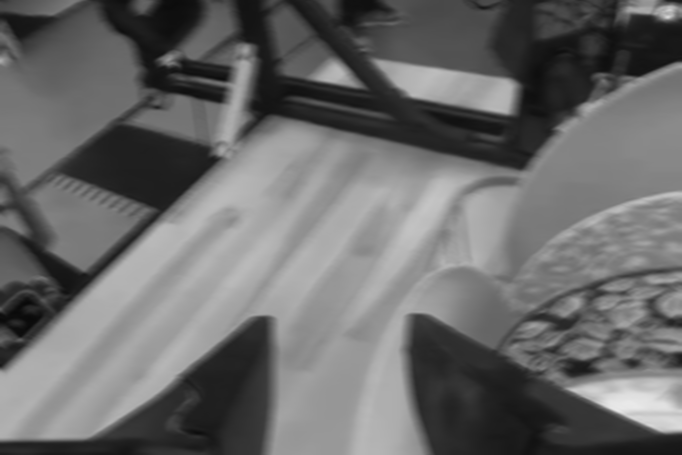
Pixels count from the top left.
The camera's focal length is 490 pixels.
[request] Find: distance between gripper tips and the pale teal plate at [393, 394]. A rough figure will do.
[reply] approximately 109 millimetres
